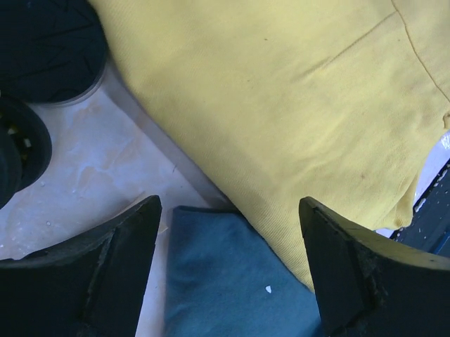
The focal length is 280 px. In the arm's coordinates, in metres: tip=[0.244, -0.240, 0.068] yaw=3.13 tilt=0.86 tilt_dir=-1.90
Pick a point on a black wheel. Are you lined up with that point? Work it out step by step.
Black wheel: pixel (25, 129)
Where the gripper would land if it went straight down: (205, 189)
Offset right in the picture ≈ -0.101 m
Offset up in the picture ≈ 0.040 m
Picture right, in the arm's axes = (cos(yaw), sin(yaw)) = (cos(3.13), sin(3.13)) = (-1.000, 0.012)
Picture up, in the arm's axes = (-sin(yaw), cos(yaw)) = (-0.012, -1.000)
Move = offset right * picture right + offset up * picture up = -0.101 * (-1.000, 0.012) + 0.040 * (-0.012, -1.000) = (0.101, -0.041) m
Target = tip + move = (0.244, -0.240) + (0.101, -0.041) = (0.345, -0.281) m
Distance to move = sqrt(0.101^2 + (-0.041)^2) = 0.109 m
Lined up (within 0.02 m)? 0.109 >= 0.02, so no
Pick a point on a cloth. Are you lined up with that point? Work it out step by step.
Cloth: pixel (230, 288)
Where the gripper would land if it went straight down: (205, 189)
Offset right in the picture ≈ 0.011 m
Offset up in the picture ≈ -0.067 m
Picture right, in the arm's axes = (cos(yaw), sin(yaw)) = (cos(3.13), sin(3.13)) = (-1.000, 0.012)
Picture up, in the arm's axes = (-sin(yaw), cos(yaw)) = (-0.012, -1.000)
Move = offset right * picture right + offset up * picture up = 0.011 * (-1.000, 0.012) + (-0.067) * (-0.012, -1.000) = (-0.010, 0.067) m
Target = tip + move = (0.244, -0.240) + (-0.010, 0.067) = (0.234, -0.173) m
Distance to move = sqrt((-0.010)^2 + 0.067^2) = 0.068 m
Lined up (within 0.02 m)? 0.068 >= 0.02, so no
